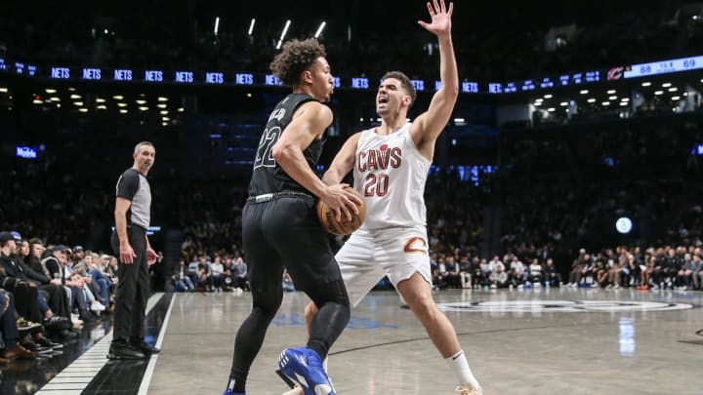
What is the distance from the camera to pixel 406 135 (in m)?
4.09

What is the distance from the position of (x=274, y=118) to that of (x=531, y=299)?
1168 centimetres

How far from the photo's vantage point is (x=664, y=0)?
3325cm

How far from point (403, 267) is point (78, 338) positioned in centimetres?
472

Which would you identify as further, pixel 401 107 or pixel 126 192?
pixel 126 192

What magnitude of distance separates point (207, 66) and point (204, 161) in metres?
3.87

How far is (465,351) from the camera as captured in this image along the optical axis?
6.08 meters

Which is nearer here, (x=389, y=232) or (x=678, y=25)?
(x=389, y=232)

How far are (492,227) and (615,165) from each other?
561 centimetres

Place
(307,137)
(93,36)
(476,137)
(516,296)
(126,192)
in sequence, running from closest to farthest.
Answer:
(307,137) < (126,192) < (516,296) < (93,36) < (476,137)

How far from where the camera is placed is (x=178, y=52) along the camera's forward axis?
3002 cm

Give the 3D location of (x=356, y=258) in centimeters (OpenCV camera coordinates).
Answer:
(3, 34, 406)

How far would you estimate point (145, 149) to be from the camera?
6.08 meters

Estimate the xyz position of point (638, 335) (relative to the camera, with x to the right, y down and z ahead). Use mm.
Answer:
(2842, 1365, 7285)

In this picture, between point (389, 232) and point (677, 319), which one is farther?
point (677, 319)

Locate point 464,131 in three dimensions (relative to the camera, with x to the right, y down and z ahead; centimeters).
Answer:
(531, -312, 3456)

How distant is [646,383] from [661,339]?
2.65m

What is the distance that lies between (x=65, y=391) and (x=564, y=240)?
24.0 m

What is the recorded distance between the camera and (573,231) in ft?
88.6

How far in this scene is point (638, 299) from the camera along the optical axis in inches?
551

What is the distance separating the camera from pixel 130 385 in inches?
175

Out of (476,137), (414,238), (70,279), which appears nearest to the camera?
(414,238)

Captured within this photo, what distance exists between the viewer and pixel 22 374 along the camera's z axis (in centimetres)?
496
